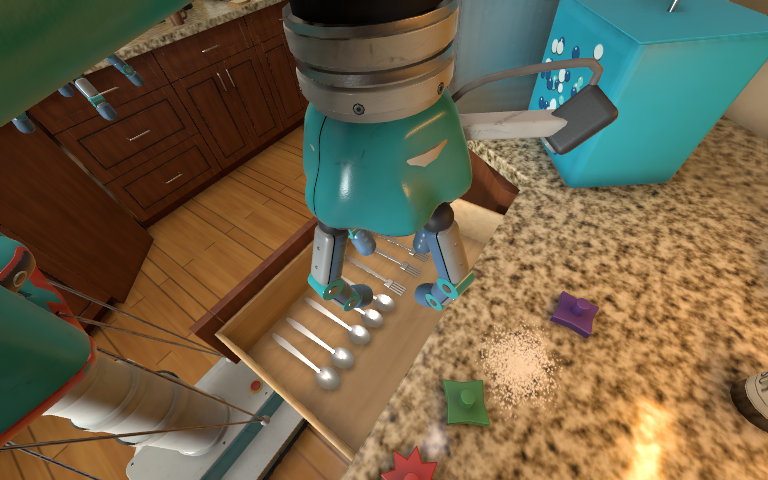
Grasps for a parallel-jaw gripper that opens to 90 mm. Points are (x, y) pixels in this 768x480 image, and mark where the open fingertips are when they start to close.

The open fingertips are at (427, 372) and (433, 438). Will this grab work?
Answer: No

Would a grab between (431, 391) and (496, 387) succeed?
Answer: Yes

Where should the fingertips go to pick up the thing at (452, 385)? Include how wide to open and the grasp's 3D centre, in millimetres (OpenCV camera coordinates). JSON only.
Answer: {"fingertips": [[437, 402], [492, 403]], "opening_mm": 68, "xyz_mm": [101, 203, 379]}

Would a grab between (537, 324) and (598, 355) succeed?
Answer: No

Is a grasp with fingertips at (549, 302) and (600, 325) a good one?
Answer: Yes

